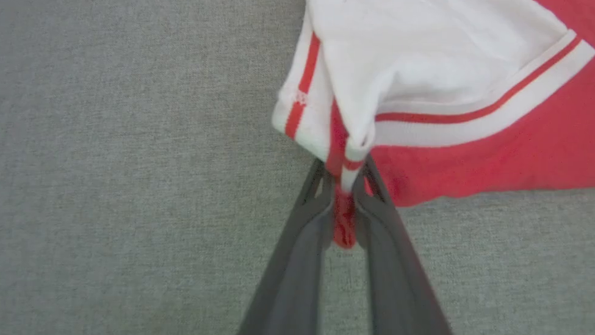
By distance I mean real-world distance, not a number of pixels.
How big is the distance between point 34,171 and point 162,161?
0.07 meters

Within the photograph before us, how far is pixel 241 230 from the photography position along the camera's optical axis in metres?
0.15

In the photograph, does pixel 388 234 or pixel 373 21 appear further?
pixel 373 21

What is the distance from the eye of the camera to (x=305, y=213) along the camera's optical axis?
0.258 feet

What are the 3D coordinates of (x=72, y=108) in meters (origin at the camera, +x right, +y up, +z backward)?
(-0.127, 0.033, -0.177)

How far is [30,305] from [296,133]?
16.0 cm

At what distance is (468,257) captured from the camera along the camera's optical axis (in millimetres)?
129

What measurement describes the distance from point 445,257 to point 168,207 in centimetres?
13.3

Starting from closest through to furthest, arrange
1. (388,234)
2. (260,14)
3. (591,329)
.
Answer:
1. (388,234)
2. (591,329)
3. (260,14)

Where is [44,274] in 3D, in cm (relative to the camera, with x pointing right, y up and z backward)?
(-12.2, -5.2, -15.9)

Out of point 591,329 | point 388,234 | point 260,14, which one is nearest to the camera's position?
point 388,234

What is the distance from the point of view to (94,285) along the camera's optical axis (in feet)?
0.50

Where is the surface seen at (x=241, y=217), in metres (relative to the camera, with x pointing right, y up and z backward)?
(-0.026, -0.023, -0.148)

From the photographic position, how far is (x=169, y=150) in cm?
16.0

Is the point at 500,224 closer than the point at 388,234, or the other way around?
the point at 388,234

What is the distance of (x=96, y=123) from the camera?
171mm

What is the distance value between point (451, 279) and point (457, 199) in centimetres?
3.5

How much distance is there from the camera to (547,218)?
0.13 meters

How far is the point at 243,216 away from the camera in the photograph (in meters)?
0.15

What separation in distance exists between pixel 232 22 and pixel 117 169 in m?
0.10

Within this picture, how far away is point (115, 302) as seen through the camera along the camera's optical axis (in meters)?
0.15

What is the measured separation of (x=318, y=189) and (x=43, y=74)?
197 mm

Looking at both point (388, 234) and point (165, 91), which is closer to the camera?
point (388, 234)
